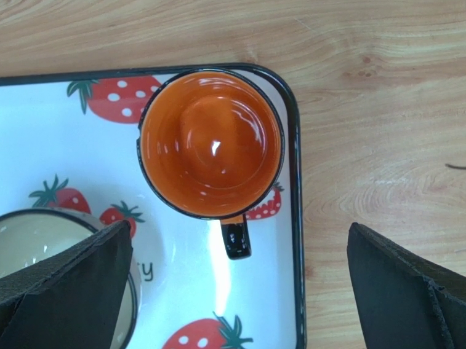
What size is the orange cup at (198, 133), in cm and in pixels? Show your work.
True size ≈ 8.8 cm
Opposite edges: (153, 95), (267, 192)
Size in pixels = √((267 - 153)² + (192 - 95)²) = 150 px
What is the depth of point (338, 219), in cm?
32.8
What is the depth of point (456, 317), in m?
0.07
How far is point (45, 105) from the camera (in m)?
0.32
